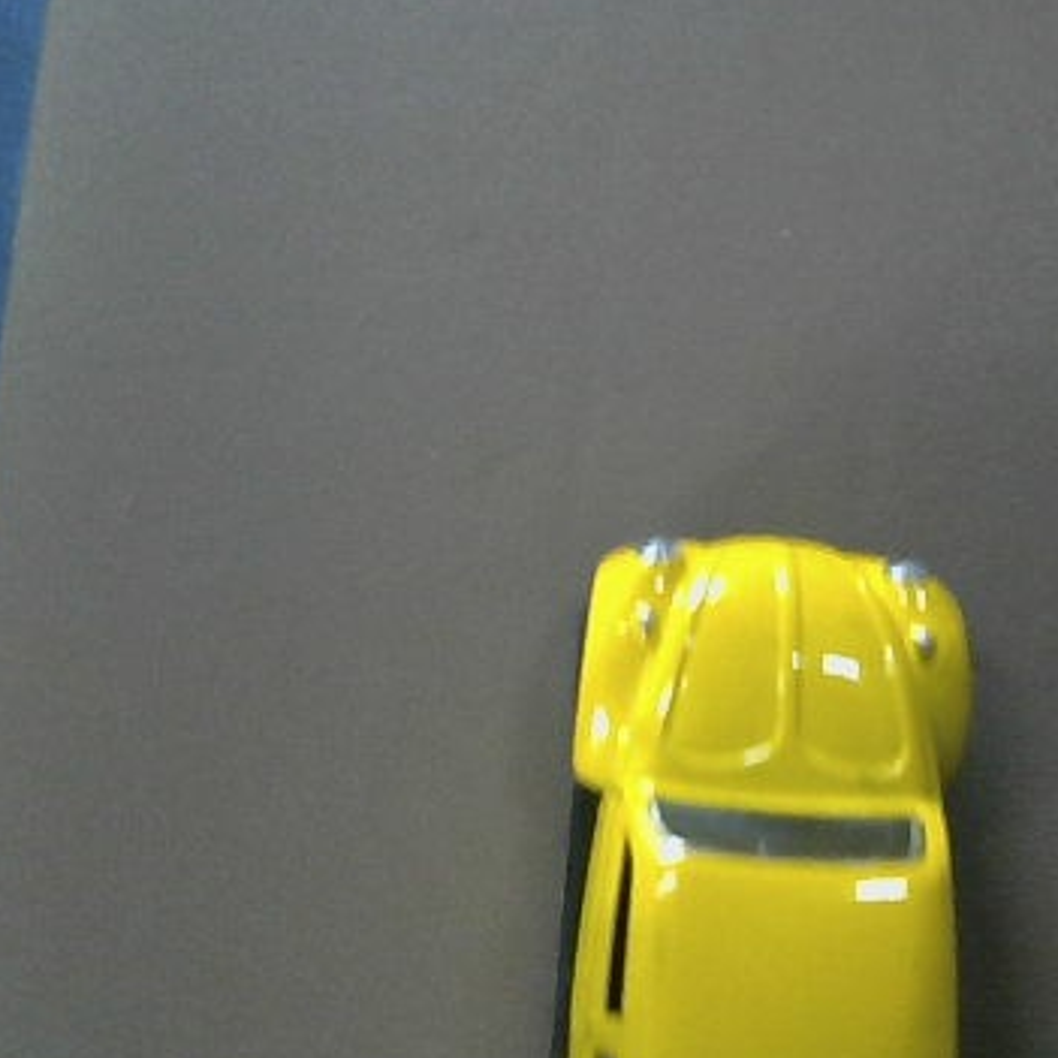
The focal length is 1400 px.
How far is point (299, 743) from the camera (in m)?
0.18
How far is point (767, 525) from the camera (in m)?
0.19
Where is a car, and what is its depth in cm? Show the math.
Position in the image: (773, 691)
Edge pixels: (586, 837), (950, 853)
Span in pixels = sqrt((950 - 586)^2 + (853 - 837)^2) = 364 px
True span ≈ 4.0 cm
Distance from the camera = focal length * true span / span in pixels = 1400 * 4.0 / 364 = 15.4 cm
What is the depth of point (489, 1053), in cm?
17.3
